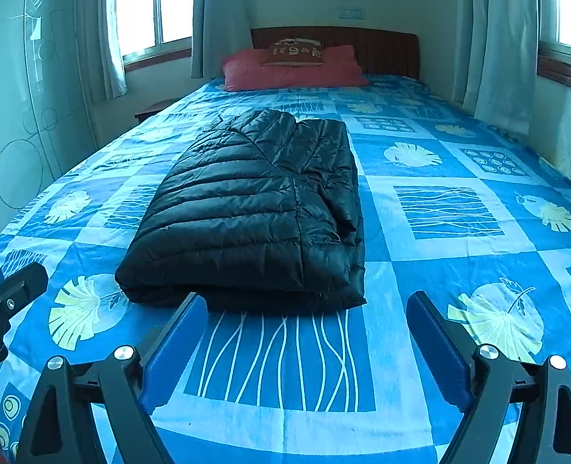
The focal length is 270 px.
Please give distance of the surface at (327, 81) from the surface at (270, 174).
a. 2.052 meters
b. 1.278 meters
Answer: b
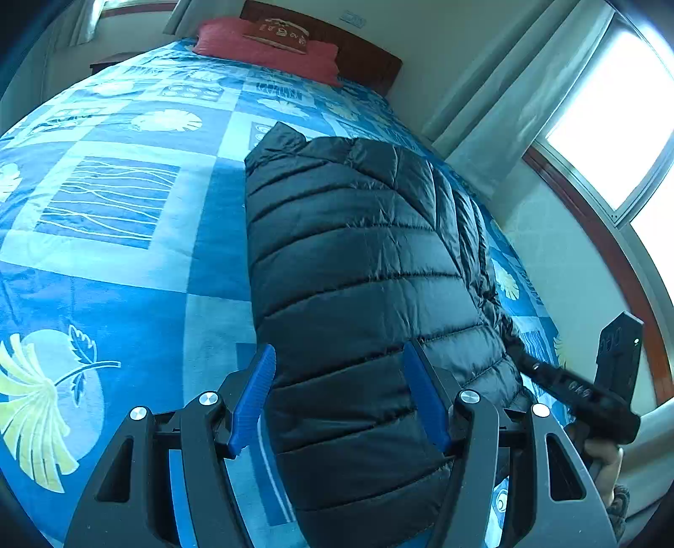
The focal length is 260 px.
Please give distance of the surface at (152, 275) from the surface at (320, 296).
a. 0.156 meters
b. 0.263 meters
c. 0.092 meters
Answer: a
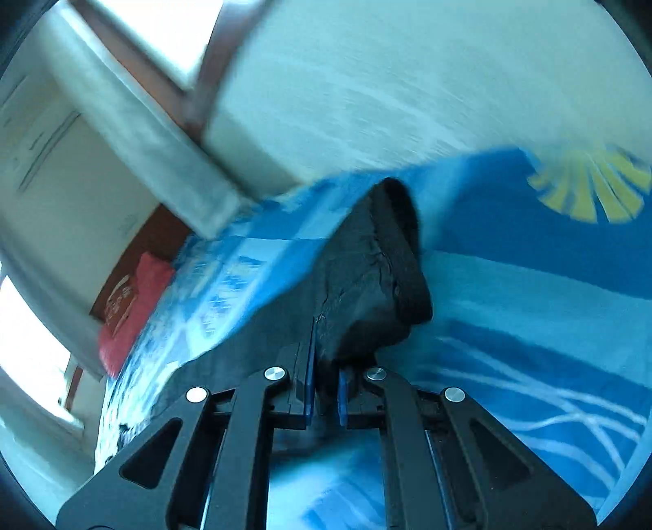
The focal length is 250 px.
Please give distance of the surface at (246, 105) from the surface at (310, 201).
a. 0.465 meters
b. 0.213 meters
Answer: b
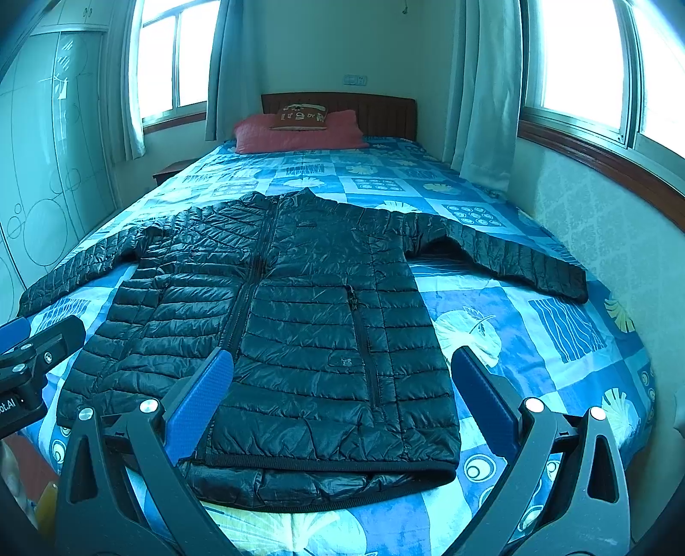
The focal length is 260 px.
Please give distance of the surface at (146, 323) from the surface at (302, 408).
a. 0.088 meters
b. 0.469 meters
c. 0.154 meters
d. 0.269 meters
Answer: d
